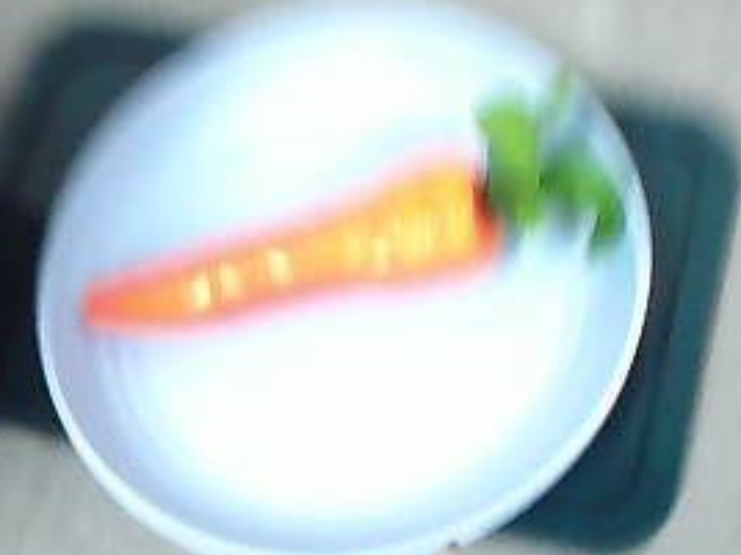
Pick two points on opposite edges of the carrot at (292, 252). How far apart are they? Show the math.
Physical size ≈ 13.5 cm
Endpoints: (84, 305), (484, 205)
Apparent size = √((484 - 84)² + (305 - 205)²) = 412 px
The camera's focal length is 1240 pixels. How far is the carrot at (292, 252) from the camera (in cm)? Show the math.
Distance = focal length · physical size / apparent size = 1240 · 13.5 / 412 = 40.6 cm
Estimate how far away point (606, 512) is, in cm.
39.0
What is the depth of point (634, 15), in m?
0.466
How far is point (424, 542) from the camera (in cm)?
37.1
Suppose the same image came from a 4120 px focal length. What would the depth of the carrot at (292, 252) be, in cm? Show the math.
Distance = focal length · physical size / apparent size = 4120 · 13.5 / 412 = 135.0 cm
